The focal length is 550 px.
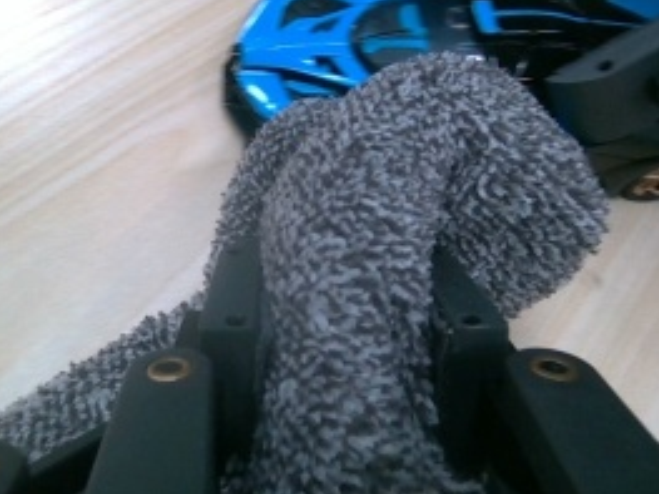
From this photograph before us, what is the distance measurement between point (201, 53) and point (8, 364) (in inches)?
4.08

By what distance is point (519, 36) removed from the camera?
14.1cm

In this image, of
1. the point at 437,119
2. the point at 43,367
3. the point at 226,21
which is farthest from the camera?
the point at 226,21

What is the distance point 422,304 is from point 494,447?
0.02 metres

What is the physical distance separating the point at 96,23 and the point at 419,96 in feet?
0.40

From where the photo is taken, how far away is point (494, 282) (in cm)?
9.5

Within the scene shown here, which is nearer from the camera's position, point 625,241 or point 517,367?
point 517,367

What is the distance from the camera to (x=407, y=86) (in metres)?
0.09

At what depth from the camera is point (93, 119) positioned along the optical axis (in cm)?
14.5

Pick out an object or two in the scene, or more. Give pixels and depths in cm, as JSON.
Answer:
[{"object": "bunched grey terry cloth", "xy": [374, 259], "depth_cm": 7.4}, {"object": "car", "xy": [349, 23], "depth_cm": 14.8}]

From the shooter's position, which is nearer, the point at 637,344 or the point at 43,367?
the point at 43,367

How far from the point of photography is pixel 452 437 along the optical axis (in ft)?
0.23

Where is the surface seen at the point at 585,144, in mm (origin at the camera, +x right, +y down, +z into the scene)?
(64, -26, 143)

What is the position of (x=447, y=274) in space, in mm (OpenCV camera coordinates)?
(17, 4, 81)

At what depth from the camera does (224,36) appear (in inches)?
6.62

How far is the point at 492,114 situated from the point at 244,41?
0.269 feet

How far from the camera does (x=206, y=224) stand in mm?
137

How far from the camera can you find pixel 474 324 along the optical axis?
0.07m
